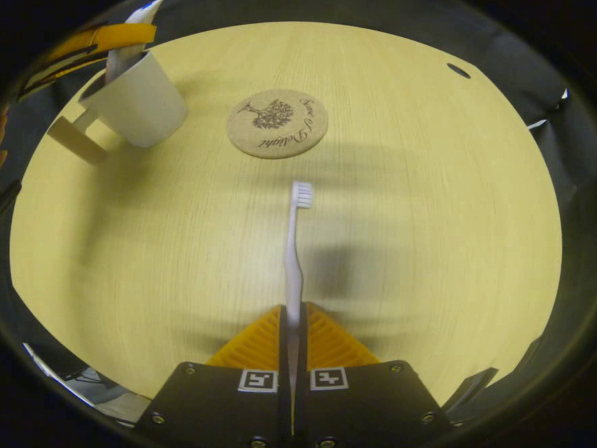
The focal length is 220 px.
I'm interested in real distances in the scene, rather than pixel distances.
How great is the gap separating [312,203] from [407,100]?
0.18 m

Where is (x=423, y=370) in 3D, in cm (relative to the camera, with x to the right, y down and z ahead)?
(11.5, 15.1, 12.8)

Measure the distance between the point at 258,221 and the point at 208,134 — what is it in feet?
0.35

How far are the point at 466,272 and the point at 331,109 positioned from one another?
21.1 centimetres

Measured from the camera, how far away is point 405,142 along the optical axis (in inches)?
6.75

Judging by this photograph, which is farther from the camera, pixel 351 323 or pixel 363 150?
pixel 363 150

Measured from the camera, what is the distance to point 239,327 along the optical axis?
0.14m

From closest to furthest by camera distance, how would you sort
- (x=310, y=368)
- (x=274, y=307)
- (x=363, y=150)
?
(x=310, y=368) → (x=274, y=307) → (x=363, y=150)

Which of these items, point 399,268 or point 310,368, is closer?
point 310,368

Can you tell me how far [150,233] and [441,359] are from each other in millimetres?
292

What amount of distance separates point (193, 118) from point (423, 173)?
0.23 metres

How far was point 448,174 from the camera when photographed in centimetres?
16.6

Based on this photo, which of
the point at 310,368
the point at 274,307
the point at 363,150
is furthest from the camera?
the point at 363,150

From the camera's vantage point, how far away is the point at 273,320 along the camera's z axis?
0.12 meters

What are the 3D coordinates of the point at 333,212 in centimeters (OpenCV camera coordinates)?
(2.6, -0.9, 15.7)

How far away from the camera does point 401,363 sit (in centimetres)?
6.6

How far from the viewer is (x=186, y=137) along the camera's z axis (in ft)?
0.56

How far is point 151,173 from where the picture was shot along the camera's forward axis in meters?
0.16

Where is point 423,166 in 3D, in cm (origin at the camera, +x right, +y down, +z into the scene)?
(11.4, -5.9, 16.7)

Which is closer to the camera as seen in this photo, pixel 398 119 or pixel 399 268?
pixel 399 268

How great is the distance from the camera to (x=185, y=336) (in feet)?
0.44

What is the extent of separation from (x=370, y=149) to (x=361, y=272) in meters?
0.12

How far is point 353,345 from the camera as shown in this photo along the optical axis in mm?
94
